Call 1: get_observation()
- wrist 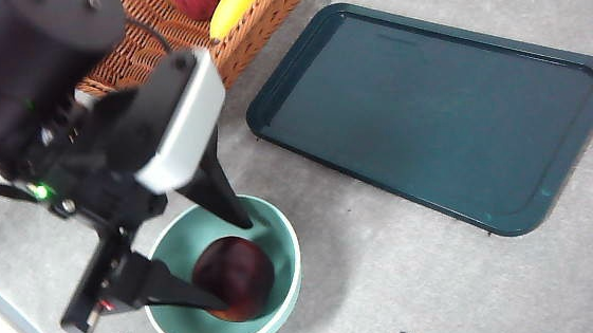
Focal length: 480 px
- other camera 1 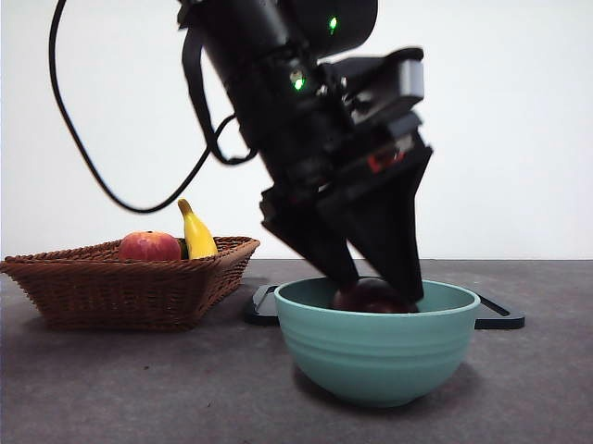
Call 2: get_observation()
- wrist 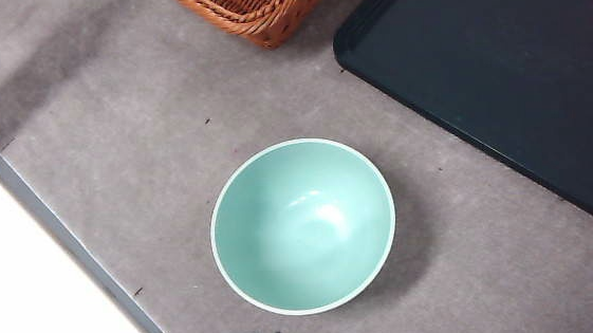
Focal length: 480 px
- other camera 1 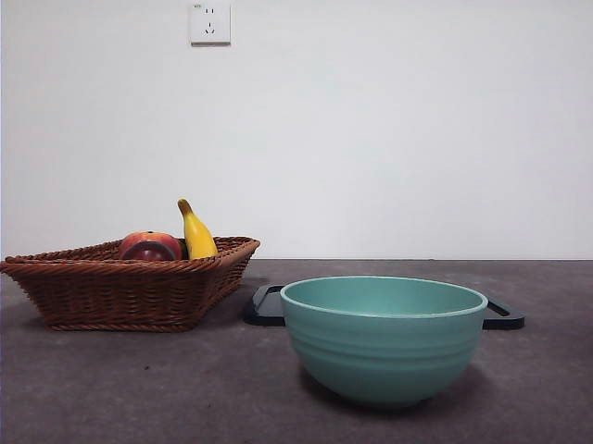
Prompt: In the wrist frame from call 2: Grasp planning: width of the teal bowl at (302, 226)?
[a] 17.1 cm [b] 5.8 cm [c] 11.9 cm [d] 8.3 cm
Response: c

